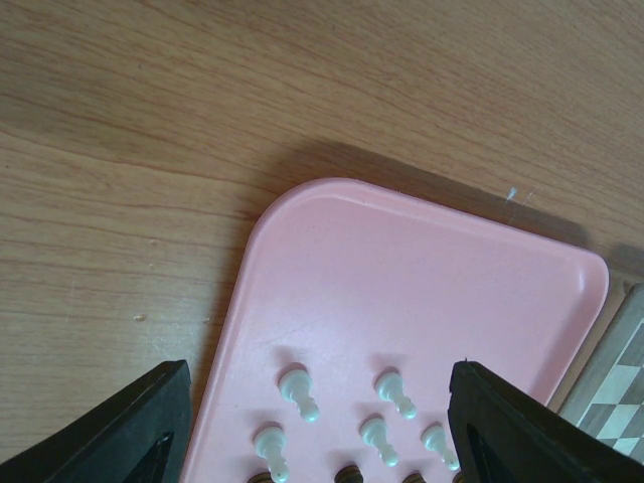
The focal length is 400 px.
tool tip to the white pawn near x=296, y=382 (cm): 8.7
the pink tray near x=365, y=279 lateral offset from jaws (cm): right by 2.0
the pink tray near x=365, y=279 offset from fingertips along pointing direction (cm): 8.3
